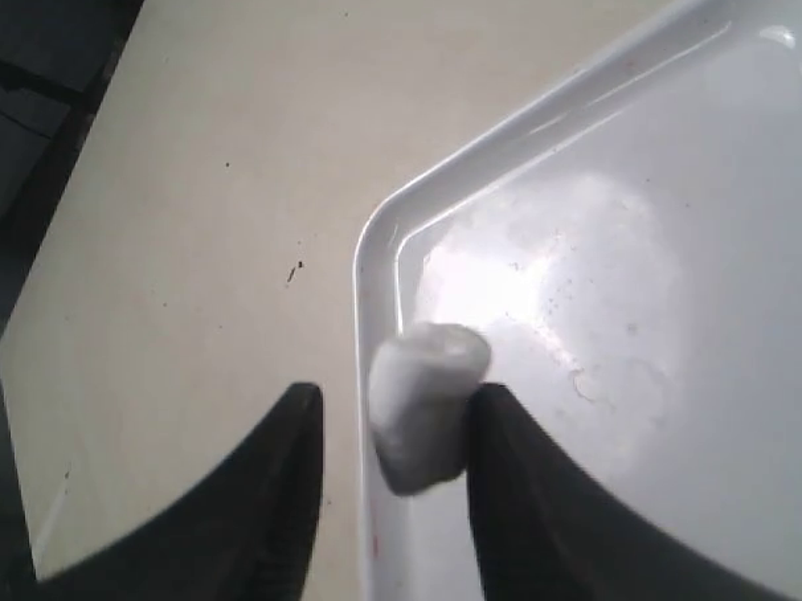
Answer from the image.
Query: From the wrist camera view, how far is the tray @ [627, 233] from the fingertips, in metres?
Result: Close to 0.105 metres.
